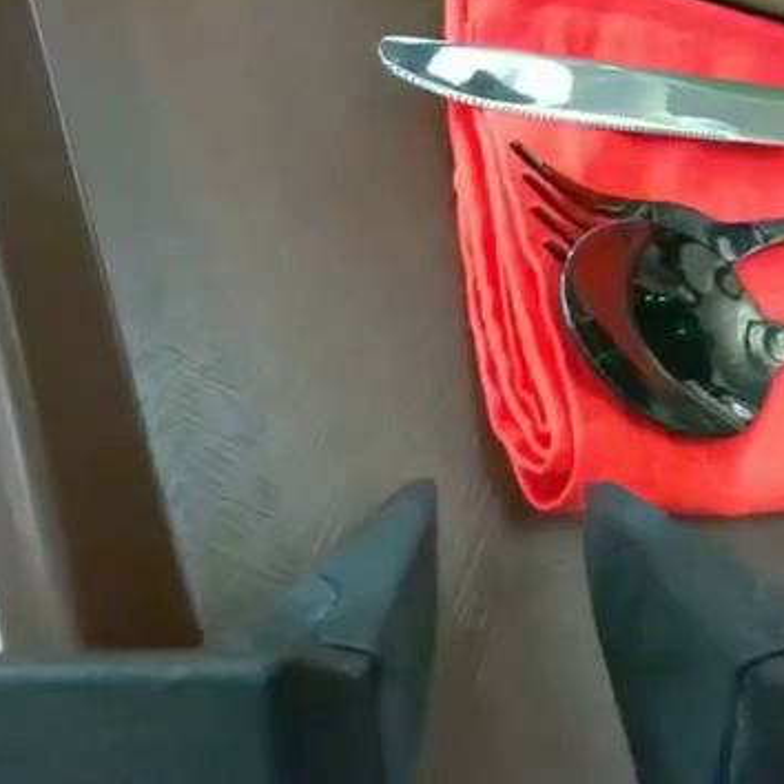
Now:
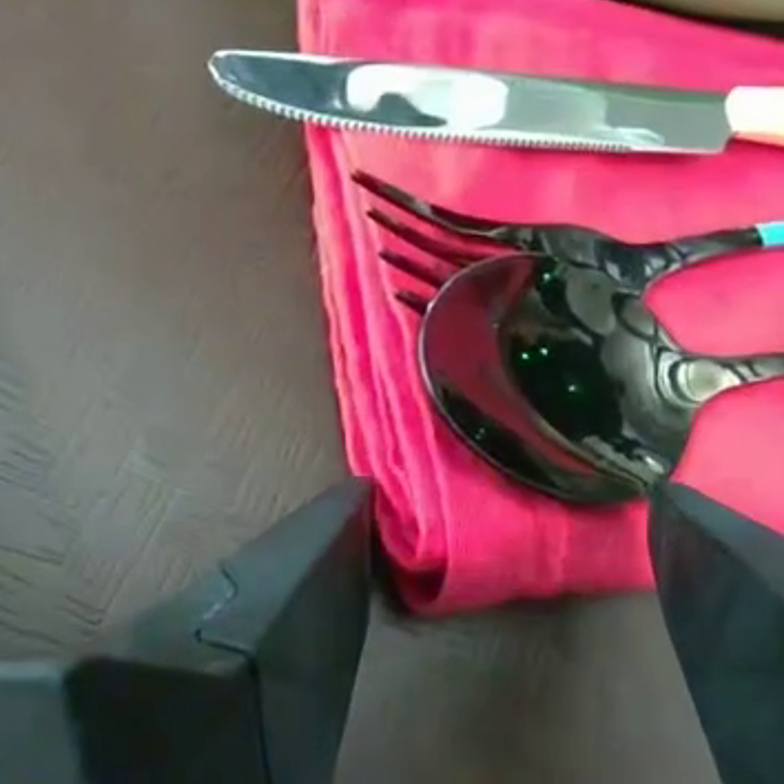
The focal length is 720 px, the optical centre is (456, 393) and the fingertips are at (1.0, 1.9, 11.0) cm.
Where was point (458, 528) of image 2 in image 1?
[583, 439]
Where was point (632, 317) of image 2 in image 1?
[728, 282]
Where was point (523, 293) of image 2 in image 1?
[643, 252]
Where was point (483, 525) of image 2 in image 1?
[603, 440]
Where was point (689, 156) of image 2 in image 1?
[781, 147]
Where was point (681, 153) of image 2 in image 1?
[772, 145]
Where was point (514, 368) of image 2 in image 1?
[635, 311]
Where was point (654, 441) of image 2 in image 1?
[741, 391]
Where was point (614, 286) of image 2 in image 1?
[713, 256]
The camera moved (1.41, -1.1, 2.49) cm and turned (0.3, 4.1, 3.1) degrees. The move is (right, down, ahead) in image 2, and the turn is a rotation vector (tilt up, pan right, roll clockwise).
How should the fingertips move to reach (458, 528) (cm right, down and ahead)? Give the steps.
Match in image 1: (583, 439)
Lens distortion: small
Corrected for the turn = (583, 439) rotated by (-0.3, -4.1, -3.1) degrees = (533, 437)
Shift in y = 437 - 528 = -91 px
Pixels from centre = 437 - 393 = 44 px
Depth = (focal length · move down - pixels from centre · move ahead) / shift = (720 · (-1.1) - 44 · 2.49) / (-91) = (-792 - 109.56) / (-91) = -901.56 / (-91) = 9.9 cm
Right of the camera = (x - centre x) · depth / focal length = (458 - 456) · 9.9 / 720 = 0.0 cm
Down from the camera = (y - centre y) · depth / focal length = (528 - 393) · 9.9 / 720 = 1.9 cm
Offset = (right, down, depth) - fingertips = (0.0, 1.9, 9.9) - (1.0, 1.9, 11.0) = (-1.0, 0.0, -1.1) cm
Between the fingers? yes
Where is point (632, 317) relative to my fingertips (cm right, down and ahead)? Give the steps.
Match in image 1: (728, 282)
Lens distortion: small
Corrected for the turn = (728, 282) rotated by (-0.3, -4.1, -3.1) degrees = (664, 276)
Shift in y = 276 - 317 = -41 px
Pixels from centre = 276 - 393 = -117 px
Depth = (focal length · move down - pixels from centre · move ahead) / shift = (720 · (-1.1) - (-117) · 2.49) / (-41) = (-792 - (-291.33)) / (-41) = -500.67 / (-41) = 12.2 cm
Right of the camera = (x - centre x) · depth / focal length = (632 - 456) · 12.2 / 720 = 3.0 cm
Down from the camera = (y - centre y) · depth / focal length = (317 - 393) · 12.2 / 720 = -1.3 cm
Offset = (right, down, depth) - fingertips = (3.0, -1.3, 12.2) - (1.0, 1.9, 11.0) = (2.0, -3.2, 1.2) cm
Between the fingers? no
